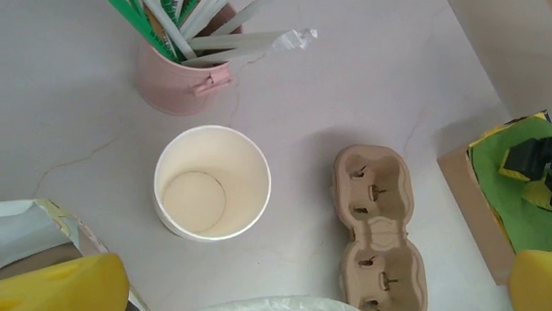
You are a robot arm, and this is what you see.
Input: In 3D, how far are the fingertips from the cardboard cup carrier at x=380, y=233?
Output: 36.2 cm, roughly.
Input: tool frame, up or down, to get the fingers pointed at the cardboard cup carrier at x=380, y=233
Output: It's down.
